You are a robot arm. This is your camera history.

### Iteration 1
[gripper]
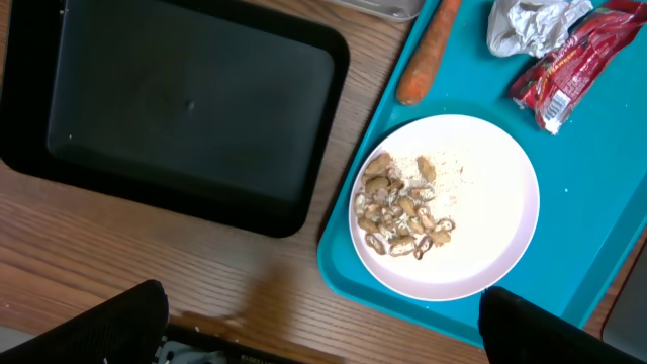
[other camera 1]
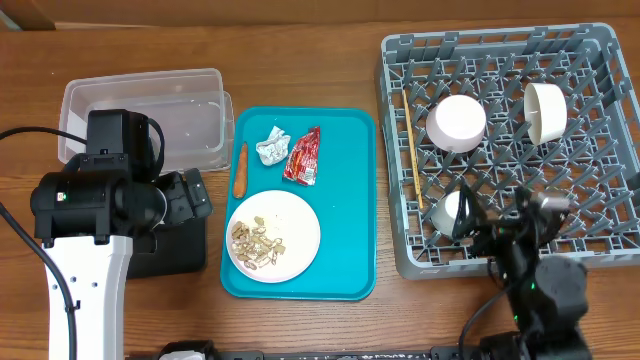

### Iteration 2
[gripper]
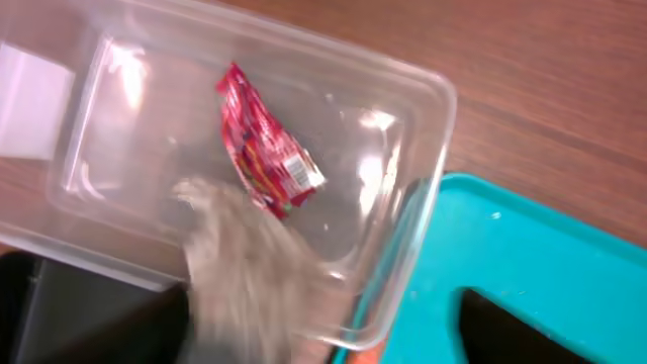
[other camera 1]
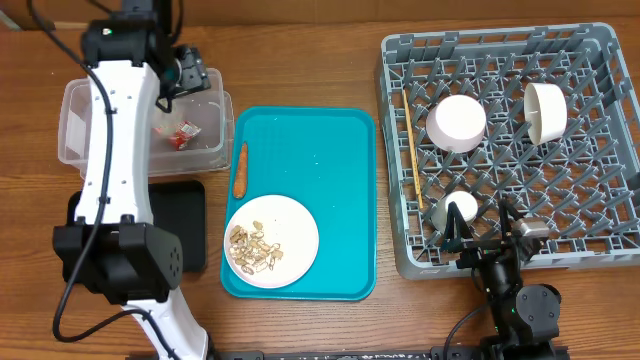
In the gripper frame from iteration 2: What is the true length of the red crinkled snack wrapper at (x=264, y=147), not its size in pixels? Probably 10.5 centimeters.
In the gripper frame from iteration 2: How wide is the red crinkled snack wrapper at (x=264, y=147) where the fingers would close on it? Somewhere near 5.0 centimeters.
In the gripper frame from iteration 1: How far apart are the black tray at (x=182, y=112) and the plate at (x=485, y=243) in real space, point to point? Approximately 32.9 centimeters.
